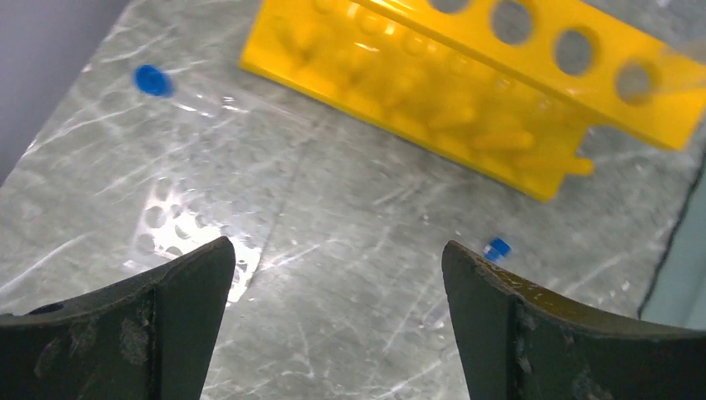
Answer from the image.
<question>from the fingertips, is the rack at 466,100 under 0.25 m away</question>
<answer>Yes</answer>
